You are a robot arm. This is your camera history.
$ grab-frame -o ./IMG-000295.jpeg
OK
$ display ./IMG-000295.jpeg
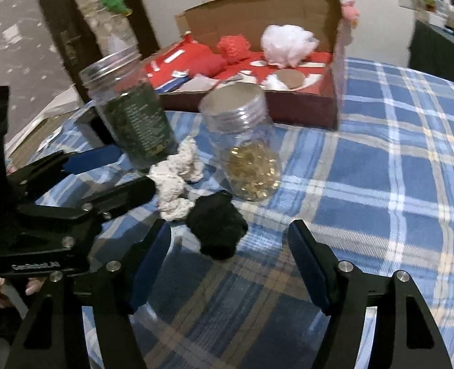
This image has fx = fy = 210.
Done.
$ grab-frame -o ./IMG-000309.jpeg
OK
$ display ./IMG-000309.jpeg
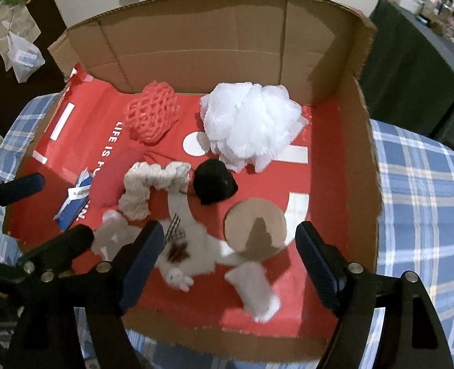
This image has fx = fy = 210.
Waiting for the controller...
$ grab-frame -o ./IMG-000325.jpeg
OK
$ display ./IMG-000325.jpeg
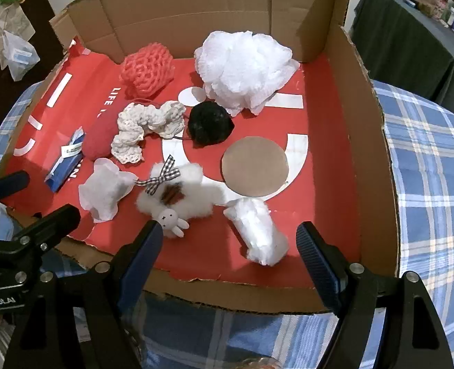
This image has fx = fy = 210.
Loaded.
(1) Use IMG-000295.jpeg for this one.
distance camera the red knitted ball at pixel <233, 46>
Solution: 334 millimeters
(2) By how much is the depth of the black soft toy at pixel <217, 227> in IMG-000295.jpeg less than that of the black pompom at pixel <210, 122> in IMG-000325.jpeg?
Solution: 42 millimeters
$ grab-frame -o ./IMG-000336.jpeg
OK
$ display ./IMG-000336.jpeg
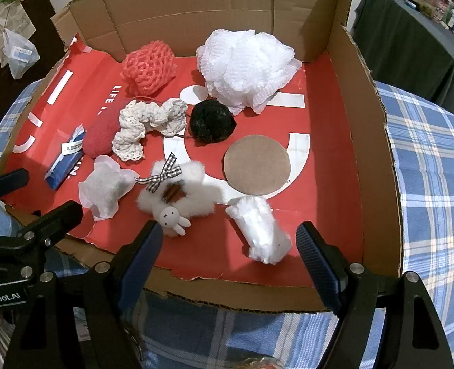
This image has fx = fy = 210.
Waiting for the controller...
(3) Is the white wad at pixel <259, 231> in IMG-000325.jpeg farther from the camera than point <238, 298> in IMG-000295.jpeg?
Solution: yes
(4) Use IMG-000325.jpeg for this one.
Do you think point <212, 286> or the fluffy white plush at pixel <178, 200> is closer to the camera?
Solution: point <212, 286>
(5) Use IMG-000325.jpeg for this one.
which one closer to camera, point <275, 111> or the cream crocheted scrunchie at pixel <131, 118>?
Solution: the cream crocheted scrunchie at pixel <131, 118>
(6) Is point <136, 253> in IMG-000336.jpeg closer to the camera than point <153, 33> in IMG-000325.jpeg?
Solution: yes
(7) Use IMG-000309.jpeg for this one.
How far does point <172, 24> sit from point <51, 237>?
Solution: 281 millimeters
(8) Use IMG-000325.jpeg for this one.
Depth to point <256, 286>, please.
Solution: 137 millimeters
